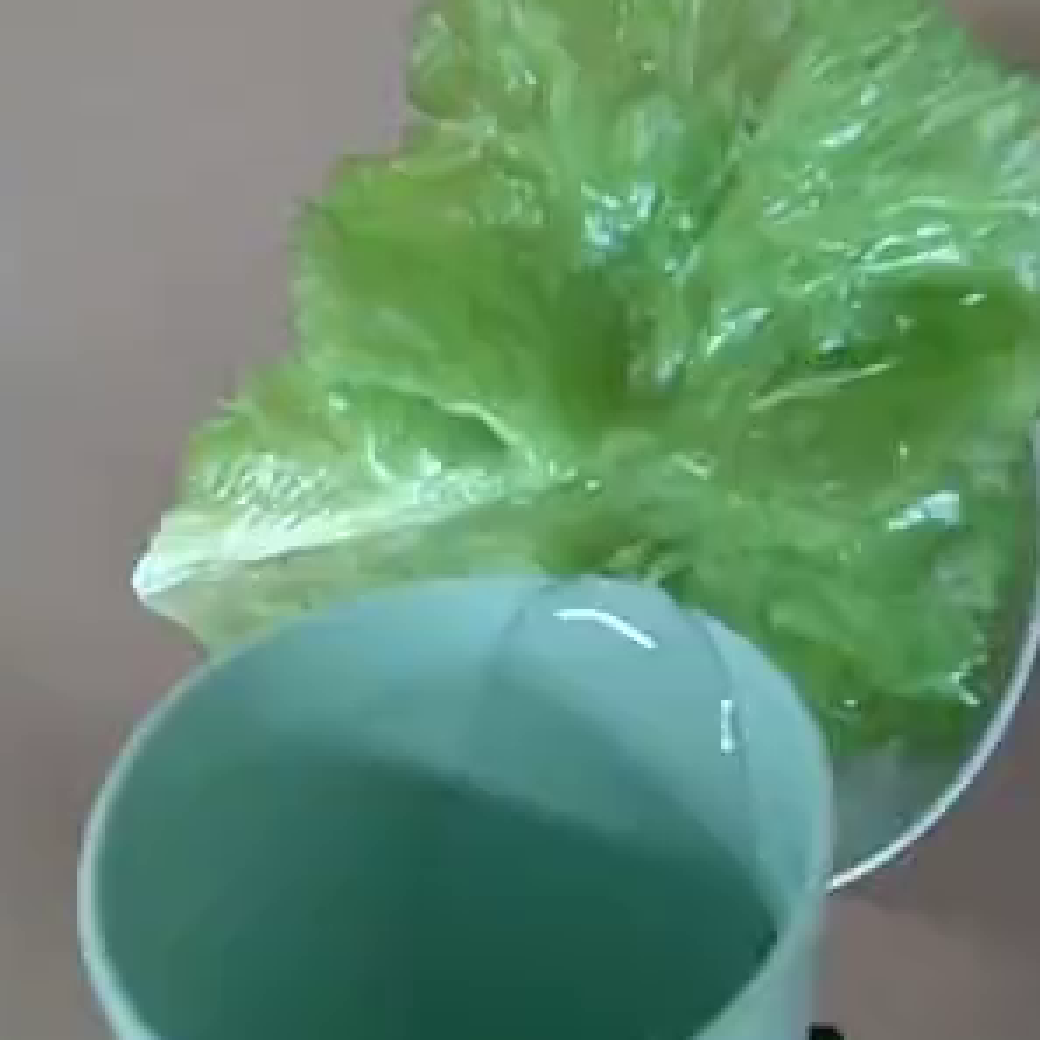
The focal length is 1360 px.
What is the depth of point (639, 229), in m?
0.192
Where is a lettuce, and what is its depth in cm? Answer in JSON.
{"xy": [702, 299], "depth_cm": 18.5}
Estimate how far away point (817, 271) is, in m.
0.172
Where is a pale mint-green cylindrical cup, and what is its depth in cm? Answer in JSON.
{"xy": [460, 870], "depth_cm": 15.6}
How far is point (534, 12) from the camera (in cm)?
18.7
